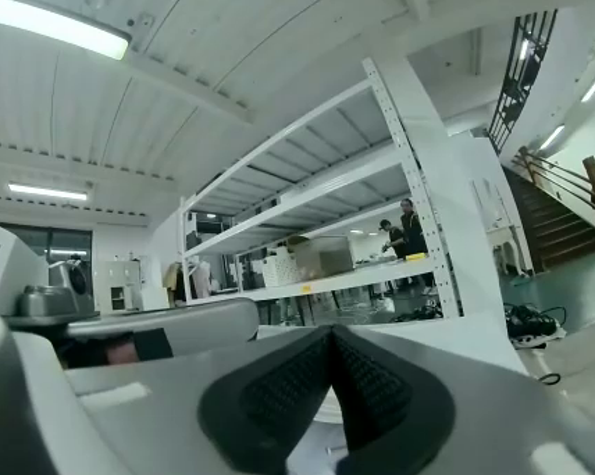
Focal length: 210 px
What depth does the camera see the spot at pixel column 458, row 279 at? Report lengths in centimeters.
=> 86.0cm
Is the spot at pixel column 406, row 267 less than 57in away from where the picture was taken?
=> Yes
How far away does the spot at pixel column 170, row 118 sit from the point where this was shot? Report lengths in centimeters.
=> 201.9cm
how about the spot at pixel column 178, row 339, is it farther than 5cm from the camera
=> Yes
